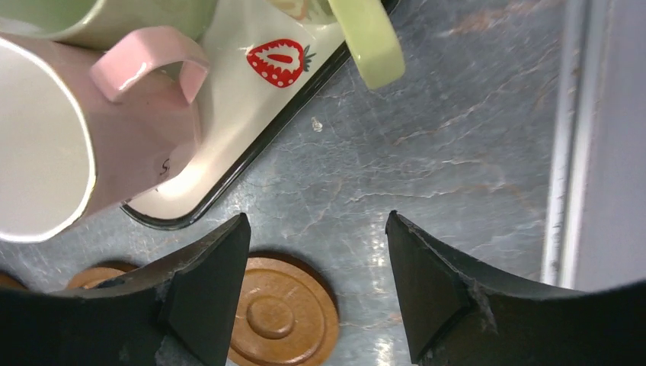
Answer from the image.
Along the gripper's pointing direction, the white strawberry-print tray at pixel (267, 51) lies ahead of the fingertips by 12.2 centimetres.
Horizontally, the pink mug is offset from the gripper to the left.
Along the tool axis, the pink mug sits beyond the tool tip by 1.6 centimetres.
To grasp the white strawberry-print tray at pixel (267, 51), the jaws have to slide left.
